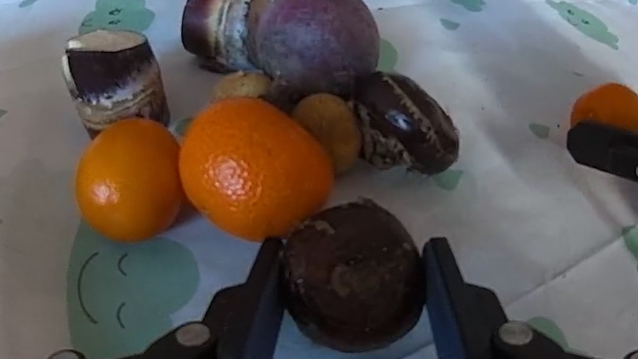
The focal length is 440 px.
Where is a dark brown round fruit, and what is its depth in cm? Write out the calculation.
Pixel: (353, 272)
Edges: (284, 295), (420, 261)
Size in pixels = sqrt((420 - 284)^2 + (295 - 261)^2) = 140 px
Real size: about 3.5 cm
Depth = focal length * real size / size in pixels = 440 * 3.5 / 140 = 11.0 cm
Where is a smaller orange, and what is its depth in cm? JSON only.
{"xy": [610, 103], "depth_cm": 16.0}
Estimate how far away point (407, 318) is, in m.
0.104
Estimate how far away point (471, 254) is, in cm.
14.7
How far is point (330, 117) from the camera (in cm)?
15.2
